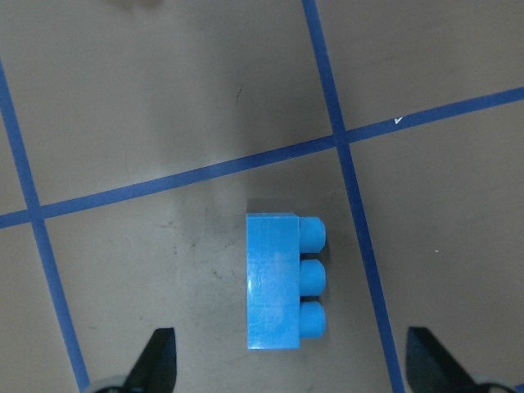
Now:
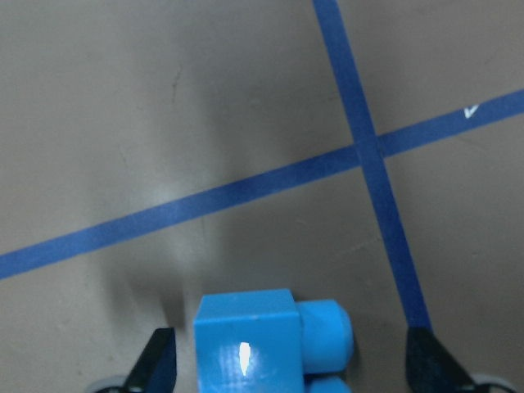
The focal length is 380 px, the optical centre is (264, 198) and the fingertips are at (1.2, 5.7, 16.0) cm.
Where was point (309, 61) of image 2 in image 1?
[311, 87]
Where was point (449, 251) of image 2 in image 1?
[382, 198]
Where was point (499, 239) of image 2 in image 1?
[410, 193]
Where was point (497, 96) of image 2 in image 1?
[413, 112]
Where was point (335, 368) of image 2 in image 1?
[315, 251]
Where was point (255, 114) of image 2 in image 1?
[280, 114]
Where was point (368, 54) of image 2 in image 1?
[344, 85]
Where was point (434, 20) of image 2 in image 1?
[380, 69]
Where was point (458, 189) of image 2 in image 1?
[389, 163]
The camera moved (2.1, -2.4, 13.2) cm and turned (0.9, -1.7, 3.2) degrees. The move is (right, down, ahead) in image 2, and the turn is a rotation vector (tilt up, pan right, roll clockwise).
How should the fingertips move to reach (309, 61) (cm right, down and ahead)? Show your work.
Match in image 1: (311, 87)
Lens distortion: small, but the point shifts too little to triangulate reliably
Depth by eye: about 16.0 cm
Right of the camera = (x - centre x) * depth / focal length = (309 - 264) * 16.0 / 380 = 1.9 cm
Down from the camera = (y - centre y) * depth / focal length = (61 - 198) * 16.0 / 380 = -5.8 cm
From the fingertips = (right, down, depth) - fingertips = (1.9, -5.8, 16.0) - (1.2, 5.7, 16.0) = (0.7, -11.5, 0.0) cm
Is that point where the fingertips would close? no
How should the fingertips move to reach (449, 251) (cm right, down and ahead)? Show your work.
Match in image 1: (382, 198)
Lens distortion: small
Corrected for the turn = (382, 198) rotated by (-0.9, 1.7, -3.2) degrees = (394, 197)
Parallax in x = 394 - 449 = -55 px
Pixels from centre = 394 - 264 = 130 px
Depth = (focal length * move right - pixels from centre * move ahead) / parallax = (380 * 2.1 - 130 * 13.2) / (-55) = (798 - 1716) / (-55) = -918 / (-55) = 16.7 cm
Right of the camera = (x - centre x) * depth / focal length = (449 - 264) * 16.7 / 380 = 8.1 cm
Down from the camera = (y - centre y) * depth / focal length = (251 - 198) * 16.7 / 380 = 2.3 cm
From the fingertips = (right, down, depth) - fingertips = (8.1, 2.3, 16.7) - (1.2, 5.7, 16.0) = (6.9, -3.4, 0.7) cm
Is that point where the fingertips would close? no
